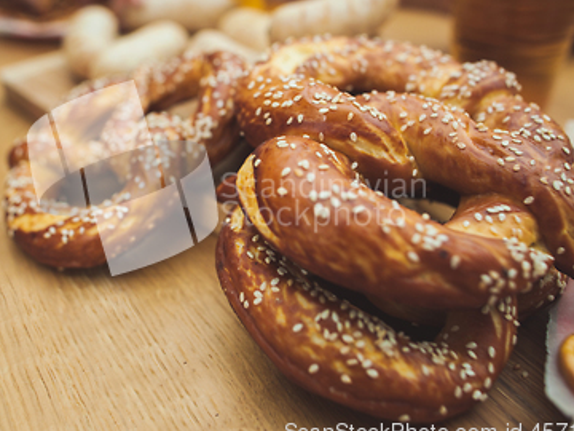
(1) Depth reading at the pretzel with salt at pixel [136, 174]?
Solution: It's about 27.3 cm away.
